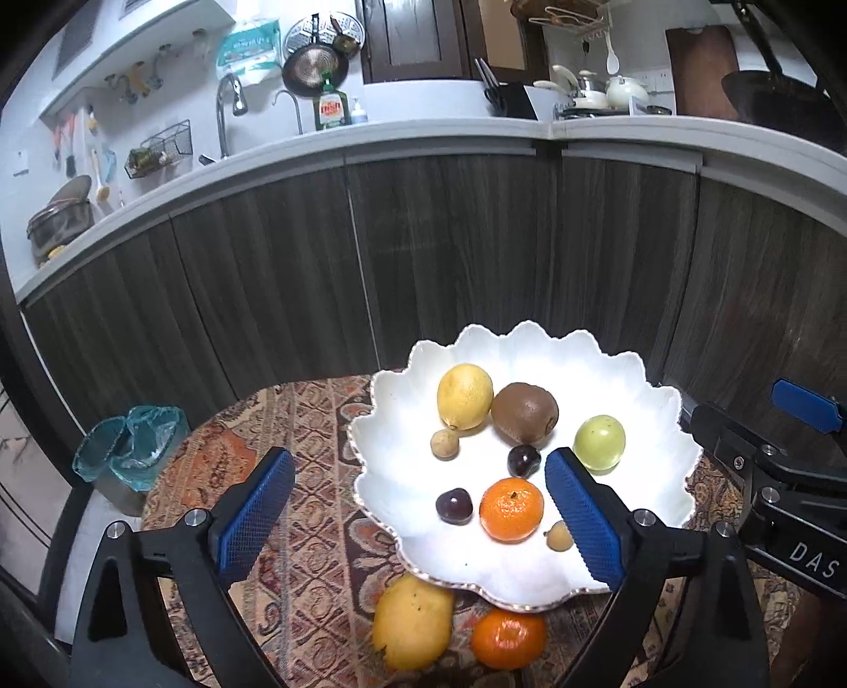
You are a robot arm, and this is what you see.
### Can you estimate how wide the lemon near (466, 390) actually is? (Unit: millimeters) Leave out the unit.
51

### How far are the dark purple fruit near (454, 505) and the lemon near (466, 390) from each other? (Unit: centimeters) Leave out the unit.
10.4

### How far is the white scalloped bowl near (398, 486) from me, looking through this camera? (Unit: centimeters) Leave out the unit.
23.9

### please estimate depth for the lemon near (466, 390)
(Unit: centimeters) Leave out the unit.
28.6

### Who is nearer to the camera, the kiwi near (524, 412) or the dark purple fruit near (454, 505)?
dark purple fruit

